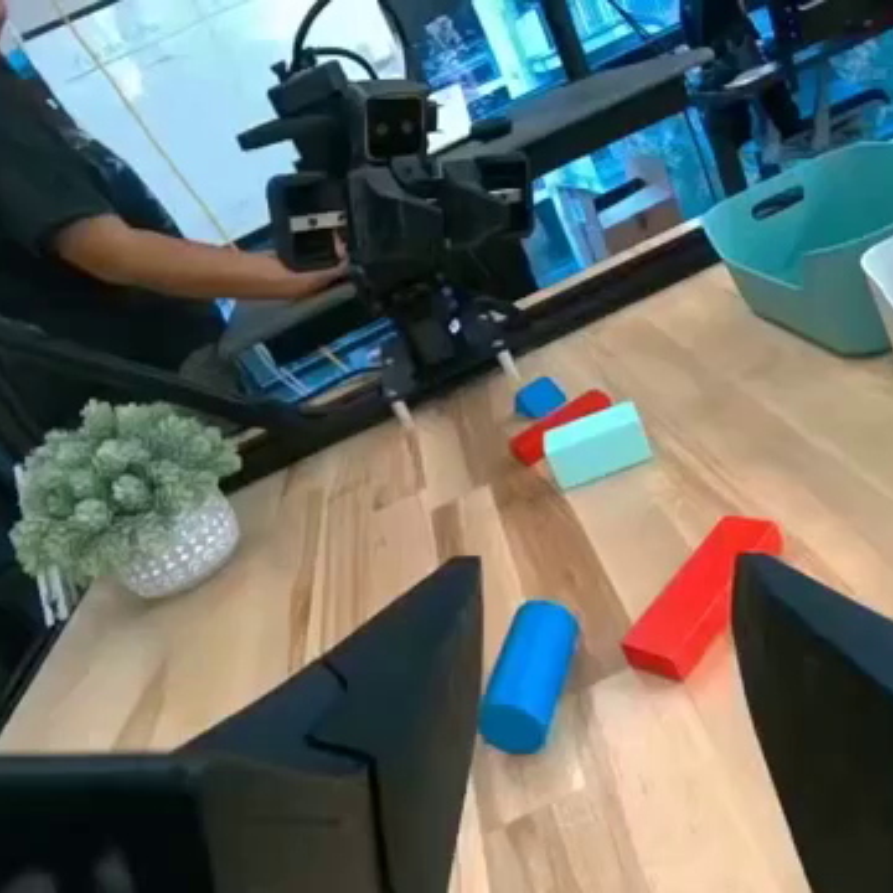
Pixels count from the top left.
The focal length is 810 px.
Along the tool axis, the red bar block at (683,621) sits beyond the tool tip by 8 inches.
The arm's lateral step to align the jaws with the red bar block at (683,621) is 2 inches to the right.
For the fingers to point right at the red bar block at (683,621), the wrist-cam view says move down.
